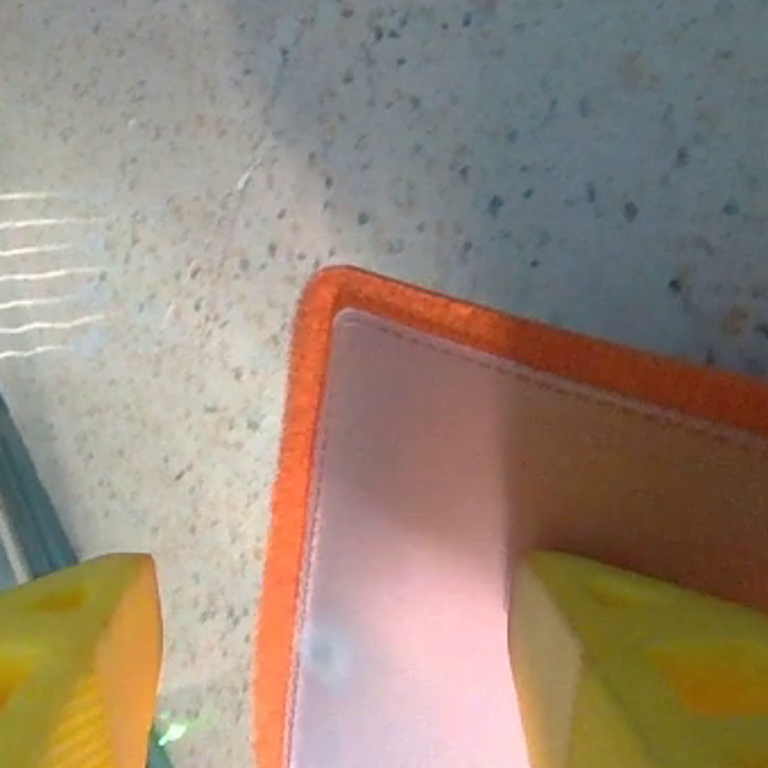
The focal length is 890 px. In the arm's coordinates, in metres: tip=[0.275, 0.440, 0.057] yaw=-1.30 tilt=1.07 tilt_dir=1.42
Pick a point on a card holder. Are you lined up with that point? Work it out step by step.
Card holder: pixel (544, 467)
Where the gripper would land if lowered straight down: (431, 573)
Offset right in the image ≈ 0.012 m
Offset up in the image ≈ 0.014 m
Image right, in the arm's axes = (cos(yaw), sin(yaw)) = (cos(-1.30), sin(-1.30)) = (0.267, -0.964)
Image up, in the arm's axes = (-sin(yaw), cos(yaw)) = (0.964, 0.267)
Move = offset right * image right + offset up * image up = 0.012 * (0.267, -0.964) + 0.014 * (0.964, 0.267) = (0.017, -0.008) m
Goal = tip + move = (0.275, 0.440) + (0.017, -0.008) = (0.292, 0.432) m
Length of the move = sqrt(0.017^2 + (-0.008)^2) = 0.019 m
Lined up (within 0.02 m)? 0.019 < 0.02, so yes
